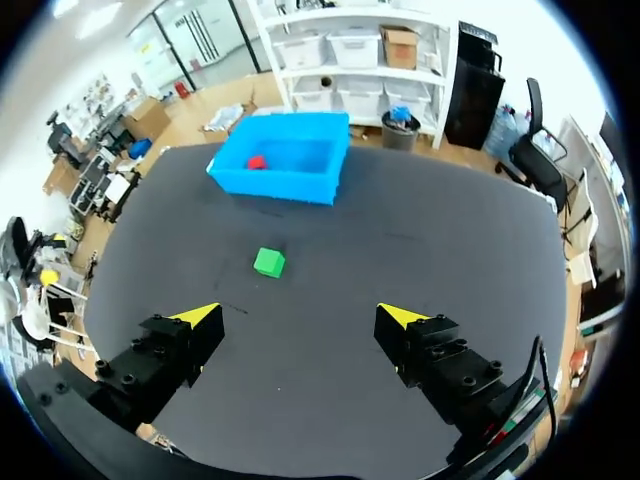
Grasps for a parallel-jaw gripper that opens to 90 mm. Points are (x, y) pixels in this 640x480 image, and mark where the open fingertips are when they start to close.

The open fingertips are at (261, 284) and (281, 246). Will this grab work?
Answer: Yes

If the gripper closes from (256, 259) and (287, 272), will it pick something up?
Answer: Yes

